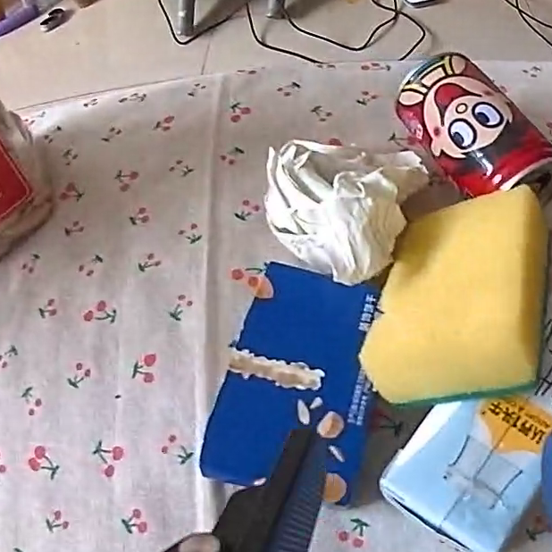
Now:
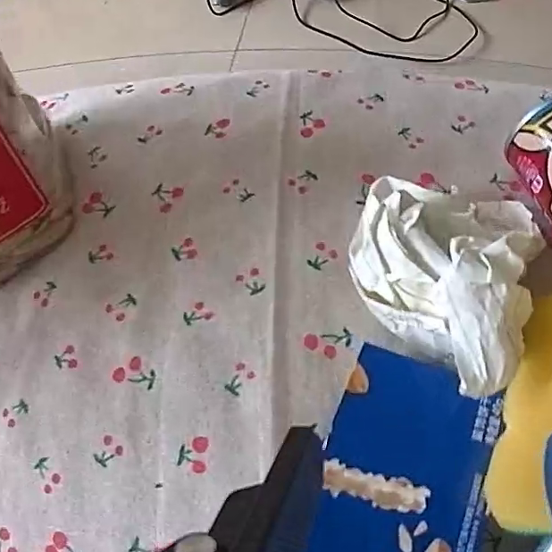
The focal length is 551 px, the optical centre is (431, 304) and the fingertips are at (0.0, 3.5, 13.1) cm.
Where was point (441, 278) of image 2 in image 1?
[323, 200]
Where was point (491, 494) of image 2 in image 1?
[372, 370]
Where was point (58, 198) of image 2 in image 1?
[39, 188]
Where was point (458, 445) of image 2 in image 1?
[350, 336]
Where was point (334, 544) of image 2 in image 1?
[244, 417]
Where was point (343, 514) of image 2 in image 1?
[252, 392]
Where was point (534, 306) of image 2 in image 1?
[407, 221]
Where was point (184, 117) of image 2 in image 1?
[138, 118]
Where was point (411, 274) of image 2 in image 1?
[304, 204]
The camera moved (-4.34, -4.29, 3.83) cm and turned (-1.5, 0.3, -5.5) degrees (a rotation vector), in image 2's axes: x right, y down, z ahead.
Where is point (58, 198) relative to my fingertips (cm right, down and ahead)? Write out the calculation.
Same point in image 1: (39, 188)
Lens distortion: too large to triangulate
Depth by eye ≈ 19.5 cm
Right of the camera ≈ -16.2 cm
Down from the camera ≈ -4.6 cm
From the fingertips = (right, down, depth) − fingertips = (-16.2, -4.6, 19.5) − (0.0, 3.5, 13.1) = (-16.2, -8.1, 6.4) cm
Between the fingers? no
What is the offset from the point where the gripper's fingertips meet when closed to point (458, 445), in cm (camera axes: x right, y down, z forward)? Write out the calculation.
Same point in image 1: (350, 336)
Lens distortion: small
Without the rotation = (350, 336) rotated by (1.5, -0.3, 5.5) degrees = (345, 314)
Disparity in y = 314 − 445 = -131 px
Pixels from centre = 314 − 304 = 10 px
Depth = (focal length × move down − pixels from centre × move ahead) / disparity = (551 × (-4.29) − 10 × 3.83) / (-131) = (-2363.79 − 38.3) / (-131) = -2402.09 / (-131) = 18.3 cm
Right of the camera = (x − centre x) × depth / focal length = (458 − 431) × 18.3 / 551 = 0.9 cm
Down from the camera = (y − centre y) × depth / focal length = (445 − 304) × 18.3 / 551 = 4.7 cm
From the fingertips = (right, down, depth) − fingertips = (0.9, 4.7, 18.3) − (0.0, 3.5, 13.1) = (0.9, 1.2, 5.2) cm
Between the fingers? no
